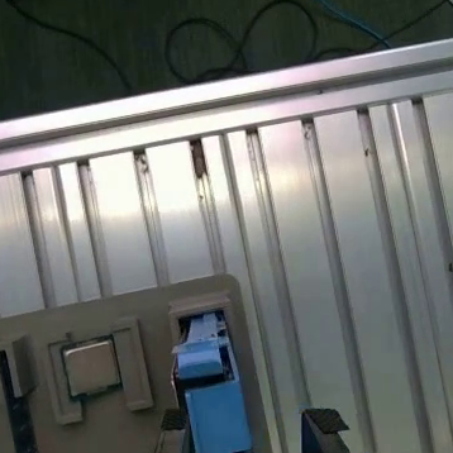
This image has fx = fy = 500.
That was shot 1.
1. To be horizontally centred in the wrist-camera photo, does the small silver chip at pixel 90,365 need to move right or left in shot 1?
Right
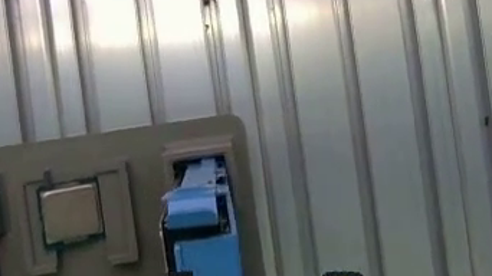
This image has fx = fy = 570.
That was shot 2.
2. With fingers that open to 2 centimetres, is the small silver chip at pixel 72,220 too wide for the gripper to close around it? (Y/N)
Y
